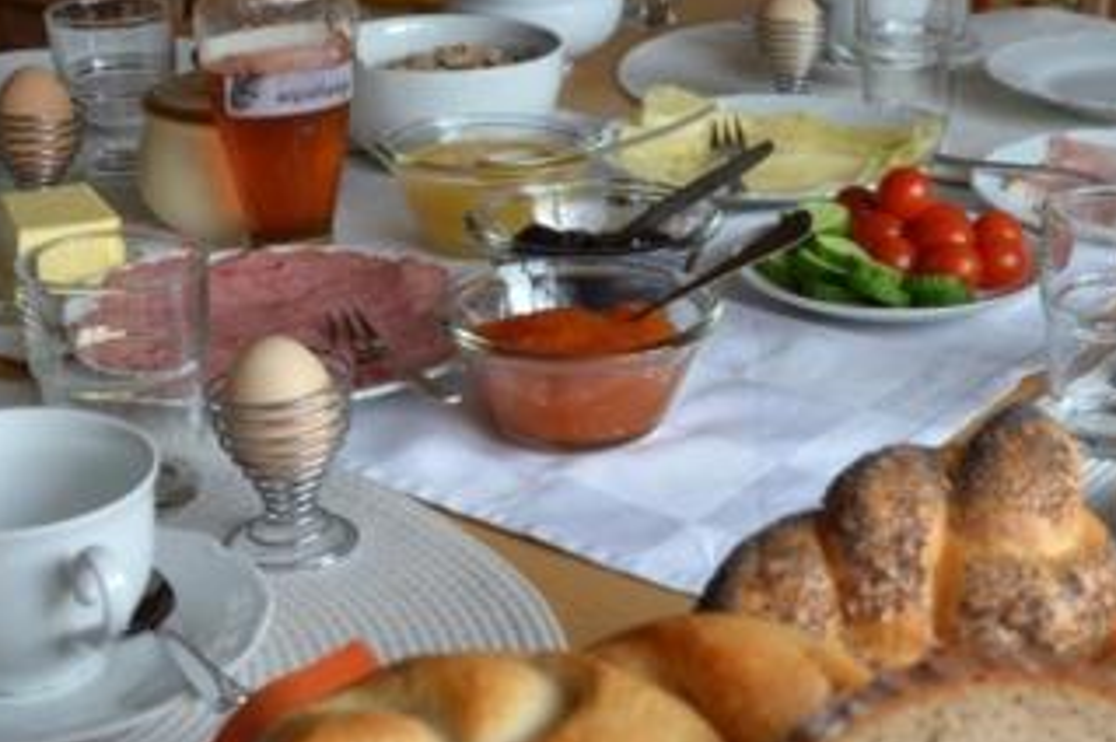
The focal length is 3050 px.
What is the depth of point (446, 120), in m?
1.494
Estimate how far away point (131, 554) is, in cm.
100.0
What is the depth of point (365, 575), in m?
1.103
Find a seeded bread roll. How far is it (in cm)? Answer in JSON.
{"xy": [942, 554], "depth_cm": 97.1}
